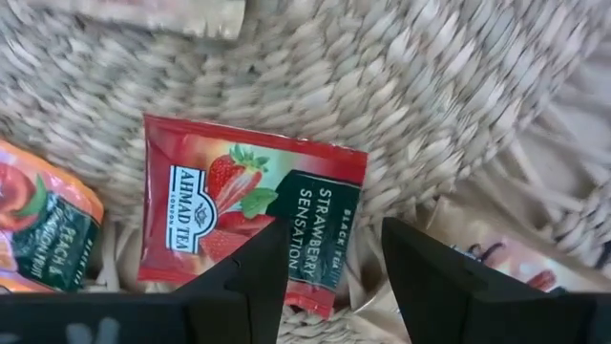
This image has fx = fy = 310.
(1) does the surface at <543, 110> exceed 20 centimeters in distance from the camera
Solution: No.
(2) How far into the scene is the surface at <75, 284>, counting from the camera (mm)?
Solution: About 119 millimeters.
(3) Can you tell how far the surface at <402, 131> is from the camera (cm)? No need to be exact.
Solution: About 10 centimeters.
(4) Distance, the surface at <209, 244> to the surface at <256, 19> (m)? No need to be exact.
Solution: About 0.08 meters.
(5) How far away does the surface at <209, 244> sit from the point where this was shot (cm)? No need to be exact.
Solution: About 11 centimeters.
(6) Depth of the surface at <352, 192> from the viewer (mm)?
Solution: About 102 millimeters.
